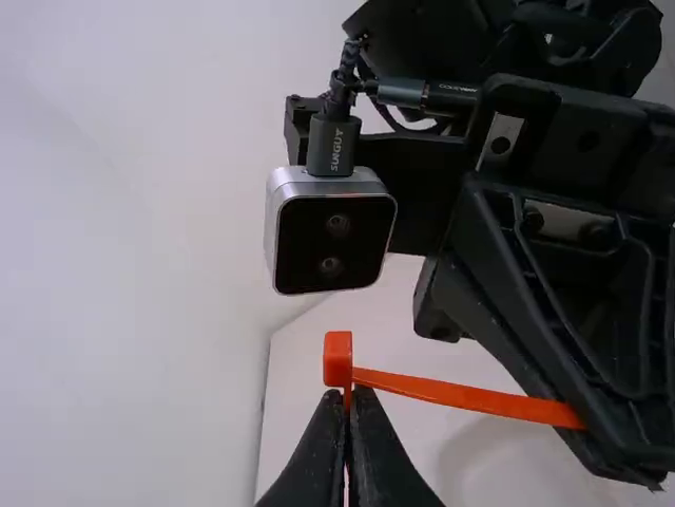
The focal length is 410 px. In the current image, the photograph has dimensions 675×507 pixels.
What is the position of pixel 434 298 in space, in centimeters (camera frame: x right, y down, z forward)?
(3.3, 1.5, 15.5)

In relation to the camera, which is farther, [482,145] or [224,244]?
[224,244]

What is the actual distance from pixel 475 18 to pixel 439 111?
0.055 m

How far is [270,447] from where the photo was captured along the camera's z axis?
2.204 ft

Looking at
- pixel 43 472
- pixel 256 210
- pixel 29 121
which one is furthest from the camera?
pixel 256 210

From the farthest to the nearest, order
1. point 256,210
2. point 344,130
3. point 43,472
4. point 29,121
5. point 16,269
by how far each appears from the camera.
point 256,210, point 29,121, point 16,269, point 43,472, point 344,130

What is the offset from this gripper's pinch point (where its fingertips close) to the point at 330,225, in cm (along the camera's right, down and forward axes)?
(-0.6, -4.5, 4.6)

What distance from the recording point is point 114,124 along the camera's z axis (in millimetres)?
801

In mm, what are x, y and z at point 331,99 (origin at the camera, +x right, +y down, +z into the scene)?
(-5, -50, 130)

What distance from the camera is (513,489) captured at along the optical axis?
39.7cm

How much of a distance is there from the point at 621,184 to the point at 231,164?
0.818 metres

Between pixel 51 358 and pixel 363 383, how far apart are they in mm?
523

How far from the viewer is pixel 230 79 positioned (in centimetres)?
79.9

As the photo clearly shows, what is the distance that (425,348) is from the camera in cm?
64.5

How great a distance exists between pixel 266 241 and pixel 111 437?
18.10 inches

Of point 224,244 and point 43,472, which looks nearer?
point 43,472

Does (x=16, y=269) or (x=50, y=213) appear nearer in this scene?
(x=16, y=269)

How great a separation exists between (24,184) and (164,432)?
417mm

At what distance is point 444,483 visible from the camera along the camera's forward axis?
419 mm

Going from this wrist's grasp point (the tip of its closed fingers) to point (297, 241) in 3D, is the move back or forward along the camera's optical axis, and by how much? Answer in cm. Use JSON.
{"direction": "forward", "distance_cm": 4.6}

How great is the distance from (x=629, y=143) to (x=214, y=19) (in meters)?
0.819

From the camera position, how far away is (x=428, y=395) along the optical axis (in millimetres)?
89

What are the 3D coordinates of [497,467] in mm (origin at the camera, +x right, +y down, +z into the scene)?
(156, 217, 422)

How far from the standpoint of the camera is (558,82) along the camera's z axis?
8.24 inches

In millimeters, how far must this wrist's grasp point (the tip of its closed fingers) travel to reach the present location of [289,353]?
825

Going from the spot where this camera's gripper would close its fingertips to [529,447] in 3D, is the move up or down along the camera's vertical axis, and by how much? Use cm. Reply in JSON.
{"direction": "down", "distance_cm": 15.9}

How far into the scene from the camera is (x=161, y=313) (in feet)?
2.324
